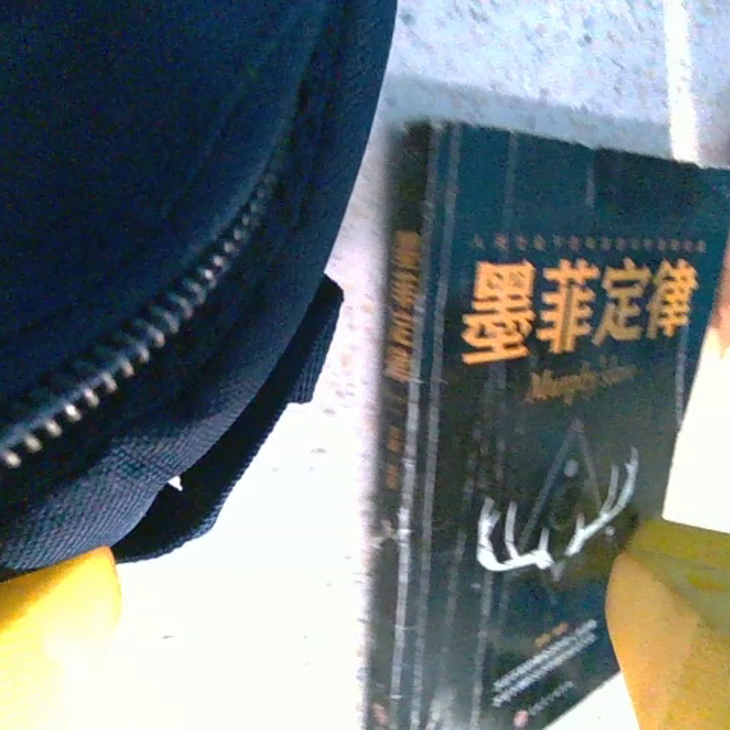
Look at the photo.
Question: If the gripper moved a little to the left in this view, would it get closer to the zip located at x=50, y=411?
Answer: yes

Question: Does the zip located at x=50, y=411 miss out on being the less distant of it and the book from the lens?
Answer: no

Question: Measuring how far the zip located at x=50, y=411 is from the book, with the tape's end hooked on the book, which way does the tape run across the photo: left or right?
Answer: left

Question: Swinging the camera to the left, is the bag located at x=111, y=183 lost from view later or earlier than the middle of the current shot?
Answer: later

Question: If someone wants to set a spoon beside the book on the same side as the gripper, which side, left or right, in the camera's view should they use?
Answer: left

Question: Would the bag located at x=111, y=183 be cut away before the middle if you cropped the photo bit by bit from its left side?
Answer: yes

